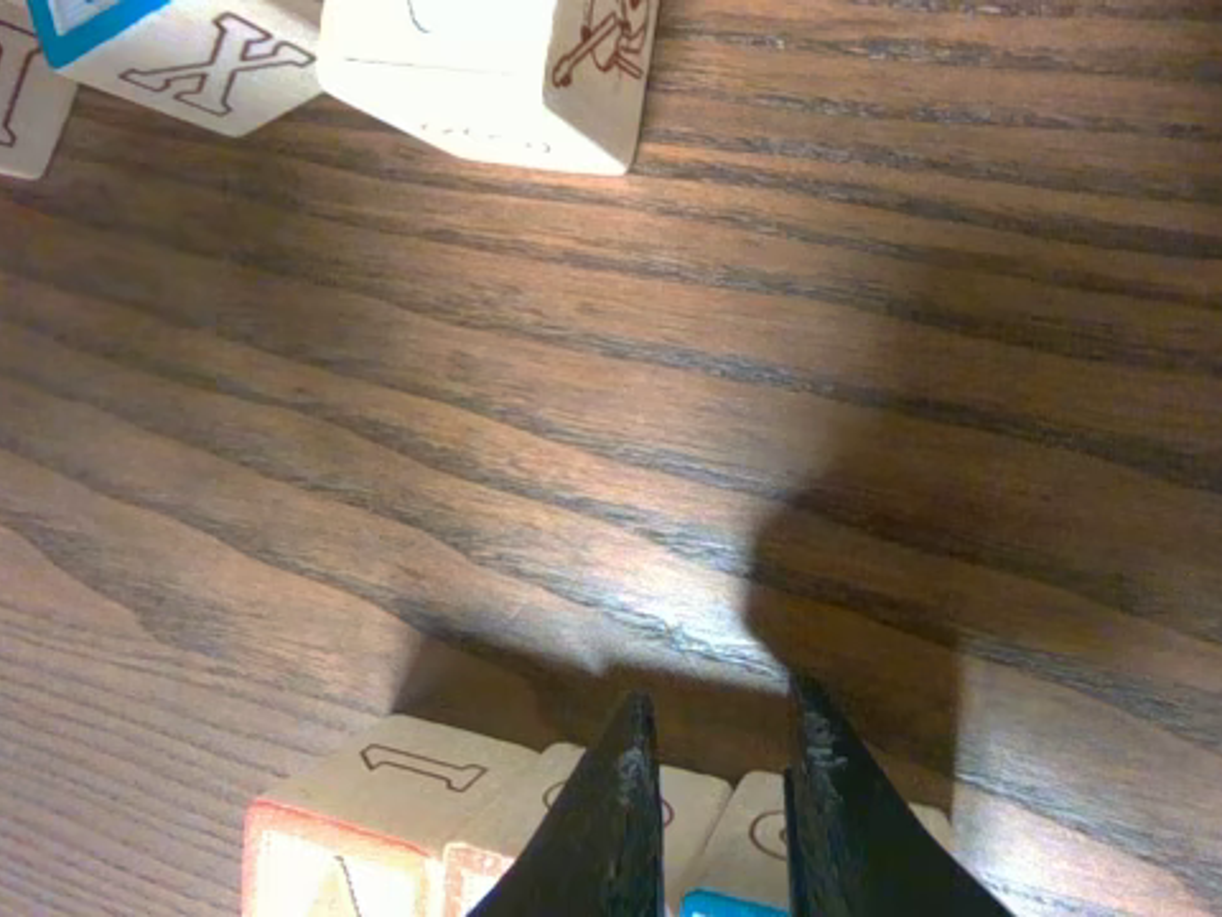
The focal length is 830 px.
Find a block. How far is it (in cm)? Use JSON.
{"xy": [505, 77], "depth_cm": 9.0}
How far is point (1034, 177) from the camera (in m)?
0.104
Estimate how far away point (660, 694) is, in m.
0.123
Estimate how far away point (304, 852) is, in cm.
10.6
